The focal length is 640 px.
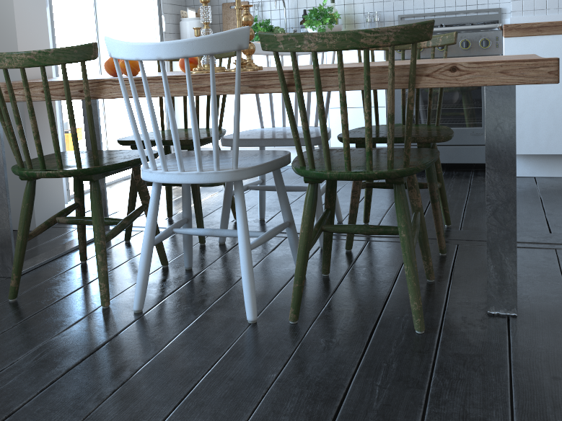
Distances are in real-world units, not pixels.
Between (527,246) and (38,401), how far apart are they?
1.77 m

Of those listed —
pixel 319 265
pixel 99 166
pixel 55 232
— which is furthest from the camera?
pixel 55 232

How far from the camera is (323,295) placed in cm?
205

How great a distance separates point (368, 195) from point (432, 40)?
719 millimetres

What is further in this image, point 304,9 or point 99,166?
point 304,9

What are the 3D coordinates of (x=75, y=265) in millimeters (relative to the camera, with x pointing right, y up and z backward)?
(-794, -210, -2495)

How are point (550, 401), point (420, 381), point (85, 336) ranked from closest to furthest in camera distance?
1. point (550, 401)
2. point (420, 381)
3. point (85, 336)

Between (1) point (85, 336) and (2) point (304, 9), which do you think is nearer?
(1) point (85, 336)

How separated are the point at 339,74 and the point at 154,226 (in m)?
0.77

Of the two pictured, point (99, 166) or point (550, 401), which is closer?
point (550, 401)

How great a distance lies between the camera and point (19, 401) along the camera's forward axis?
4.96ft

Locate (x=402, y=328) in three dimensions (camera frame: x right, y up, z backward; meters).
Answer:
(0.33, -0.32, -1.79)

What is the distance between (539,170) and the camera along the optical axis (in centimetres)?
365

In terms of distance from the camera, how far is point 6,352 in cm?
177

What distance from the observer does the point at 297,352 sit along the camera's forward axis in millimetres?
1678

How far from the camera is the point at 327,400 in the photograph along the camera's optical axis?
1450 mm

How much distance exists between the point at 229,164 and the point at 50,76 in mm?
1595

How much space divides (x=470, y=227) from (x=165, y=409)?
1693mm

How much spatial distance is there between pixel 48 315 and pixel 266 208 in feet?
4.69

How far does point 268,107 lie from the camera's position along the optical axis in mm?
4359

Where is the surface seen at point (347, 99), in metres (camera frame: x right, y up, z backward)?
(0.44, 0.74, -4.17)

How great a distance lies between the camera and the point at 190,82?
66.9 inches

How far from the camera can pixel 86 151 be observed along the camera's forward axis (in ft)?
7.77
